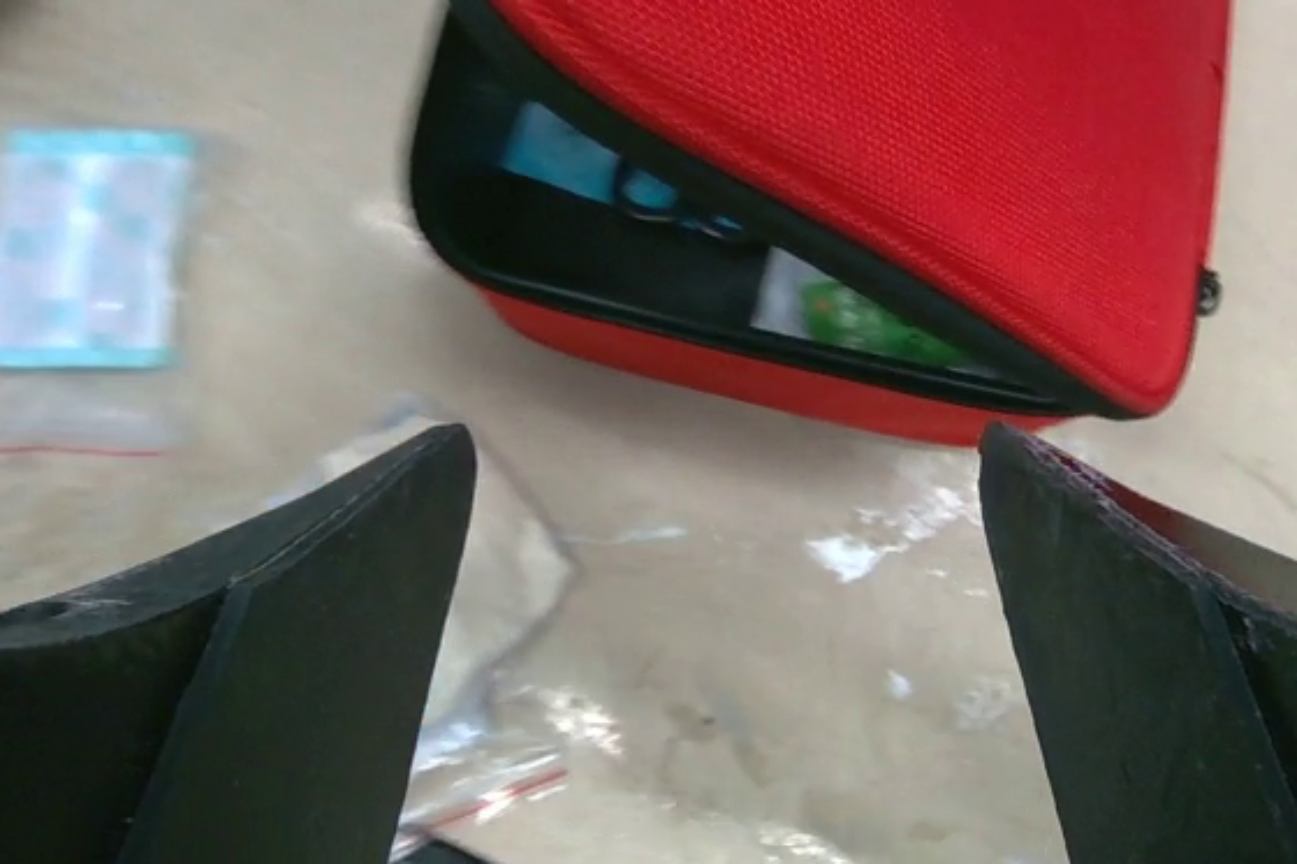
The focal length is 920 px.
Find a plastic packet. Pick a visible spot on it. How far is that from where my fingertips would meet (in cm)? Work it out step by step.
Where the fingertips would meet: at (723, 448), depth ≈ 14.9 cm
Plastic packet: at (89, 214), depth ≈ 32.7 cm
Ahead = object depth − fingertip depth = 32.7 − 14.9 = 17.8 cm
Right of the fingertips ≈ -23.2 cm
Down from the fingertips ≈ -6.3 cm
Total distance = √(ahead² + right² + down²) = √(17.8² + (-23.2)² + (-6.3)²) = 29.9 cm
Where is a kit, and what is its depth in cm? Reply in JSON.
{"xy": [890, 70], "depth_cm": 15.3}
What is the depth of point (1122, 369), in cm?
19.7
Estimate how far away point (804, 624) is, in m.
0.32
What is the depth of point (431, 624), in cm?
12.8
